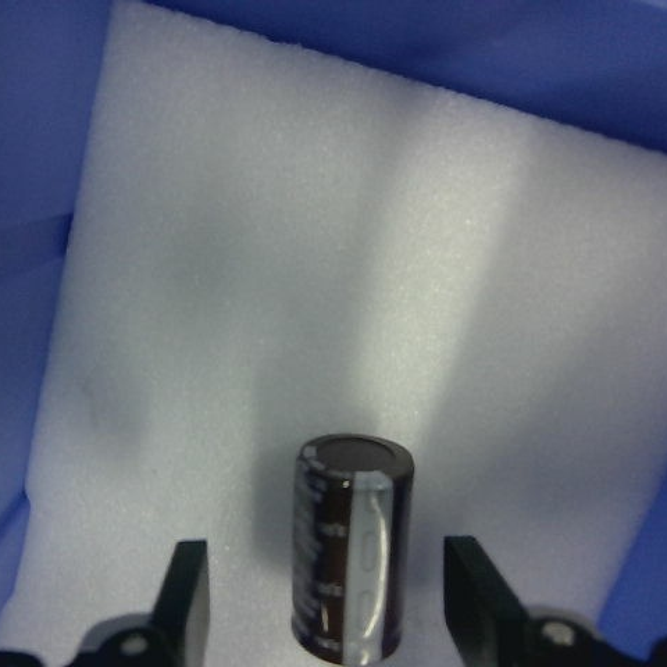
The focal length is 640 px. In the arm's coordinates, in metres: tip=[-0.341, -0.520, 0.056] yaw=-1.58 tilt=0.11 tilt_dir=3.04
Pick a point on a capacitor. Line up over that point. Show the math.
Capacitor: pixel (352, 478)
Where the gripper would land: (322, 544)
Offset right in the picture ≈ 0.008 m
Offset up in the picture ≈ 0.019 m
Picture right, in the arm's axes = (cos(yaw), sin(yaw)) = (cos(-1.58), sin(-1.58)) = (-0.009, -1.000)
Picture up, in the arm's axes = (-sin(yaw), cos(yaw)) = (1.000, -0.009)
Move = offset right × picture right + offset up × picture up = 0.008 × (-0.009, -1.000) + 0.019 × (1.000, -0.009) = (0.019, -0.008) m
Target = tip + move = (-0.341, -0.520) + (0.019, -0.008) = (-0.322, -0.528) m
Distance to move = √(0.019² + (-0.008)²) = 0.021 m
Lined up already (within 0.02 m)? 0.021 ≥ 0.02, so no
